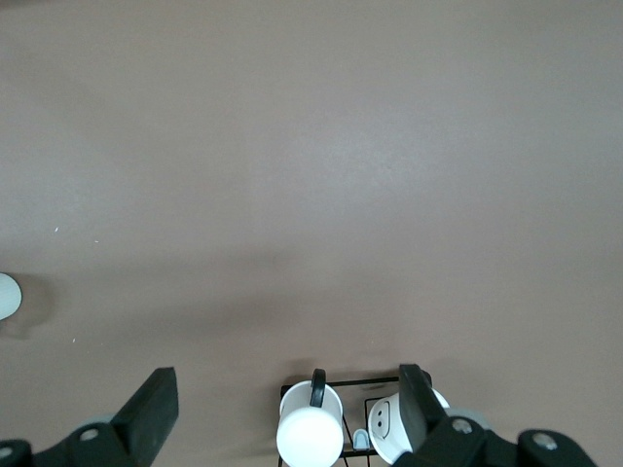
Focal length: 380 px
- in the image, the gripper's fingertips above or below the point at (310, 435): above
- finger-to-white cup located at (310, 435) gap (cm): 36.3
